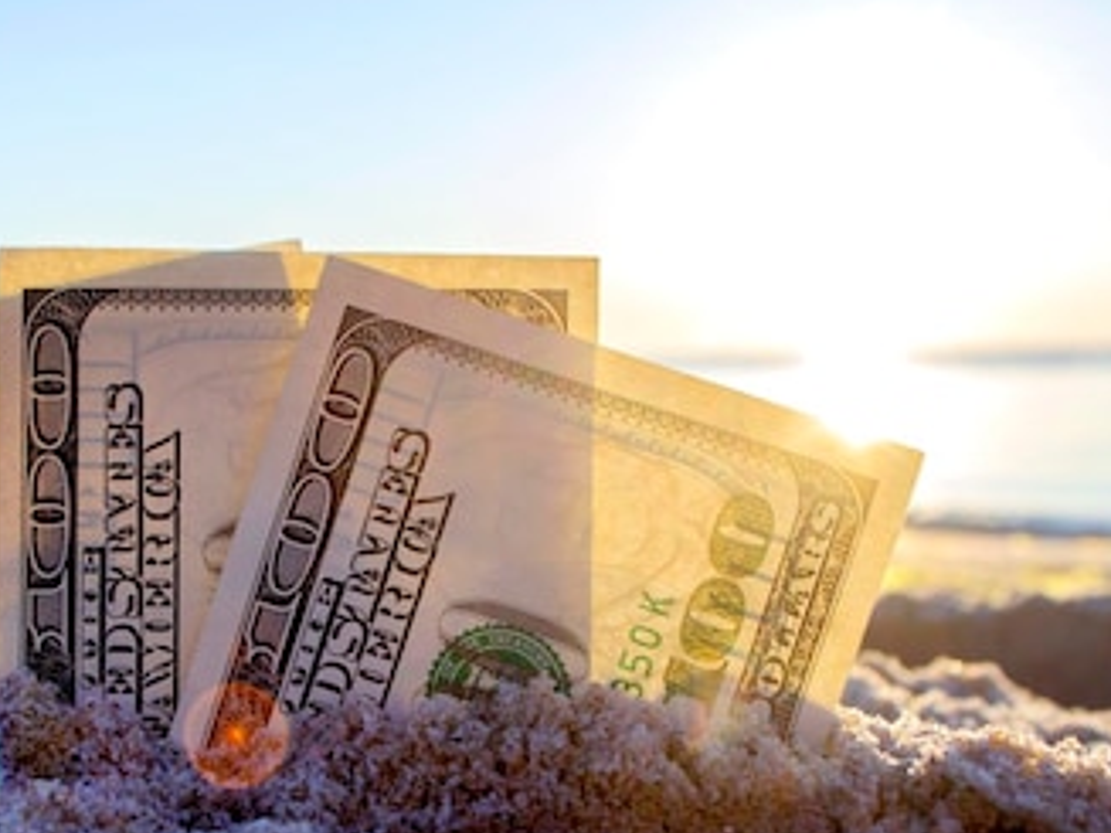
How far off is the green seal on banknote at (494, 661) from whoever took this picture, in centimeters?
Around 16.8 cm
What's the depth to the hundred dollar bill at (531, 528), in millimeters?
Around 170 mm
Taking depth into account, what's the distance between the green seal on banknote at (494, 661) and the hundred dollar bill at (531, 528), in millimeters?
Around 15 mm
